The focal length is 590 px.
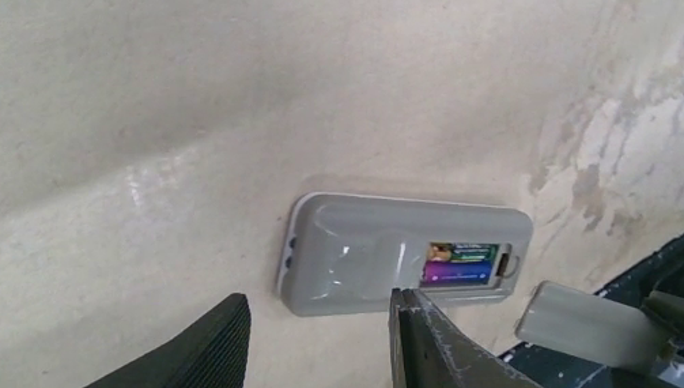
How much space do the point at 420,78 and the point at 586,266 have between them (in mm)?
197

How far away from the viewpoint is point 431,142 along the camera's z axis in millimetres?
257

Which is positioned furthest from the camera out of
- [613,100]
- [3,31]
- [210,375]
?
[613,100]

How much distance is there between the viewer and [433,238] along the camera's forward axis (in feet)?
0.808

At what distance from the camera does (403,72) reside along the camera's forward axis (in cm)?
23.6

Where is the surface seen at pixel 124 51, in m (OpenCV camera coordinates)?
(-0.065, -0.043, 0.176)

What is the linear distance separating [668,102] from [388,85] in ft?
0.735

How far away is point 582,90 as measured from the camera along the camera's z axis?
306mm

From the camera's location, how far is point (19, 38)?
16.1cm

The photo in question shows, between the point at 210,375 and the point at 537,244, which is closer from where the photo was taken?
the point at 210,375

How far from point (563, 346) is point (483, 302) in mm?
90

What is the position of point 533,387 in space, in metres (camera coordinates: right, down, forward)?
(0.029, 0.029, 0.087)

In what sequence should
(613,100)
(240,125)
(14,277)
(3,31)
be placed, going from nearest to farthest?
(3,31) < (14,277) < (240,125) < (613,100)

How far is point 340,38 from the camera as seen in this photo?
216 millimetres

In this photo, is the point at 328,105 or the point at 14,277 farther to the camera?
the point at 328,105

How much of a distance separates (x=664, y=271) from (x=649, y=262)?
0.017 meters

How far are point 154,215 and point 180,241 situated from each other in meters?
0.014

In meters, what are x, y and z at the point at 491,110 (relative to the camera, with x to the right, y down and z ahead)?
(0.070, -0.039, 0.272)

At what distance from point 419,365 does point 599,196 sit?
0.891ft

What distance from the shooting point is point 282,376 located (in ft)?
0.825

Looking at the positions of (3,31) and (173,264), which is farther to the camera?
(173,264)

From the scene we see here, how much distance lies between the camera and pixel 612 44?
0.307 meters

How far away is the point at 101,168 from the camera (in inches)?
7.22
